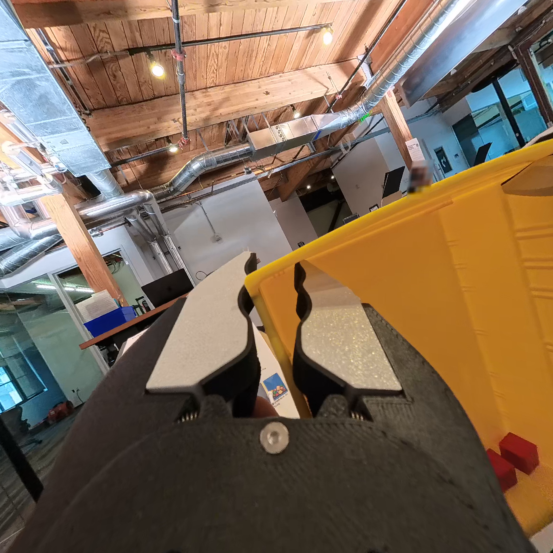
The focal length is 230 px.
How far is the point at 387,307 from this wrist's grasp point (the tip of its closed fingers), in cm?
10.9

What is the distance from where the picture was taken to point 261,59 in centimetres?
290.1

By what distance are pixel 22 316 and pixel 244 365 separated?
539.7cm

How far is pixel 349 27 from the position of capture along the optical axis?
10.132 ft

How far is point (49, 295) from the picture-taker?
3.622 meters

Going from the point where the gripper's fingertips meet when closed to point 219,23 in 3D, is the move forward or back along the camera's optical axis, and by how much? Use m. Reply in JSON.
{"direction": "forward", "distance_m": 2.136}

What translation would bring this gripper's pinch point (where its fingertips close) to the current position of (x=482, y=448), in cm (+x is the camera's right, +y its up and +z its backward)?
(4.5, -4.8, 9.1)

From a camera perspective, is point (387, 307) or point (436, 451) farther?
point (387, 307)

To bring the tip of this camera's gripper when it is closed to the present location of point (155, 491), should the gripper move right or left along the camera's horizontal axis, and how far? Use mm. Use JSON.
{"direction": "left", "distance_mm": 22}

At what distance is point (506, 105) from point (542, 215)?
13.499 ft

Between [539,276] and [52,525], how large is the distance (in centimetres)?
26.1

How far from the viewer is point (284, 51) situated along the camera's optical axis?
2958 mm

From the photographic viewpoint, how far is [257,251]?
4.881 meters

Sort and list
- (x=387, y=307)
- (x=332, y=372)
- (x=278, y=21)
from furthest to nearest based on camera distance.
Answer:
1. (x=278, y=21)
2. (x=387, y=307)
3. (x=332, y=372)

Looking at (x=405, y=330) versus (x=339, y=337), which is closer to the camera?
(x=339, y=337)

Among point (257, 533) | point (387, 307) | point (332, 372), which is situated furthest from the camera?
point (387, 307)

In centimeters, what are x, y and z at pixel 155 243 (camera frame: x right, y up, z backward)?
(-213.9, 58.4, -410.7)

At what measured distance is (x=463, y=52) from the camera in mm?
3031

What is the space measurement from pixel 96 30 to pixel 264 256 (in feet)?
11.897

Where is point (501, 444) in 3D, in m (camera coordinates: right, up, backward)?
(0.191, -0.143, -0.196)

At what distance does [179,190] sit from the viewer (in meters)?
3.402

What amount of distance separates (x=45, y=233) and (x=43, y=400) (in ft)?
14.235

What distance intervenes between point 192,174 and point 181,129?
540mm

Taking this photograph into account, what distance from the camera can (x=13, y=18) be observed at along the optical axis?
1.039 metres

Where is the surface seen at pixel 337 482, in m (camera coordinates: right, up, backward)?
(0.011, -0.038, -0.043)

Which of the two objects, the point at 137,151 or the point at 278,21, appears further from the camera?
the point at 137,151

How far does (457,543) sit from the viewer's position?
37 mm
